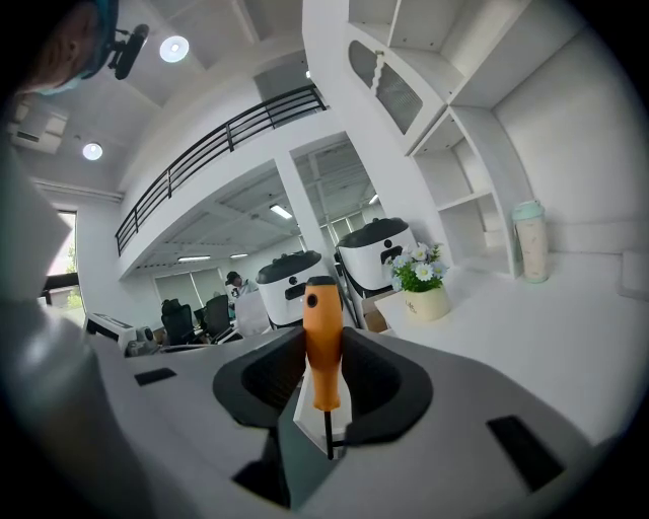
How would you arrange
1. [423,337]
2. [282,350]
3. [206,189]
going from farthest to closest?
[206,189], [423,337], [282,350]

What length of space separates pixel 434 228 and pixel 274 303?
1158 millimetres

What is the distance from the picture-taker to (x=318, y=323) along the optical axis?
9.6 cm

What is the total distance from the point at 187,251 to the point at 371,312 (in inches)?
198.60

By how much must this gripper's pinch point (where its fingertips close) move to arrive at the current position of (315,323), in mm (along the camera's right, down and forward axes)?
(1, -8, -10)

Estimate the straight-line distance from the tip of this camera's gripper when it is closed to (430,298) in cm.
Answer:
33.2

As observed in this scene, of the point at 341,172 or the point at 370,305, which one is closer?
the point at 370,305

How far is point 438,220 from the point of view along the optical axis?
20.33 inches

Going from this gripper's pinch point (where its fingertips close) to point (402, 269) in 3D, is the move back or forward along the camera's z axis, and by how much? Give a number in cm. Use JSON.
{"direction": "forward", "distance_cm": 23.9}

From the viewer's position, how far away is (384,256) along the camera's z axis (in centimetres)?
91.2

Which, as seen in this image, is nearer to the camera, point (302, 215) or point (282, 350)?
point (282, 350)

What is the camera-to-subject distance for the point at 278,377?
70mm

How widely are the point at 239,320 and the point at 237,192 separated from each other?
216.9 centimetres

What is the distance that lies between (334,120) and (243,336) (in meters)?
2.829

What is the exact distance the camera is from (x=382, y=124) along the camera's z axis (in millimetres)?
866

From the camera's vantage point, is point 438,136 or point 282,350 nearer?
point 282,350

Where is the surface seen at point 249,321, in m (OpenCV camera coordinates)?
(-0.785, 0.686, 1.445)

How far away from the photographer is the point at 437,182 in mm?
497

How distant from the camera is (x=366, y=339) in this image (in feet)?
0.271

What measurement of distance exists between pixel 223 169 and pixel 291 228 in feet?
9.723

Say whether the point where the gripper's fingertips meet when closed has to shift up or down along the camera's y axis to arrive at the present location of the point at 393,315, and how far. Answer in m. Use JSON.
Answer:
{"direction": "down", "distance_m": 0.126}

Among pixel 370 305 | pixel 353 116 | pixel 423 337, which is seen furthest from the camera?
pixel 353 116

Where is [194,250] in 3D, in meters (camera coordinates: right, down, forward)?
(-3.825, -0.164, 3.698)

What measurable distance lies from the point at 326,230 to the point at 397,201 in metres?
3.929

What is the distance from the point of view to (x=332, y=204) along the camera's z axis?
177.50 inches

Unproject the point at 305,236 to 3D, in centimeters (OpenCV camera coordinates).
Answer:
(-21.6, -22.3, 170.6)

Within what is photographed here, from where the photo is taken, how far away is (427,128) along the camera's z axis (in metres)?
0.344
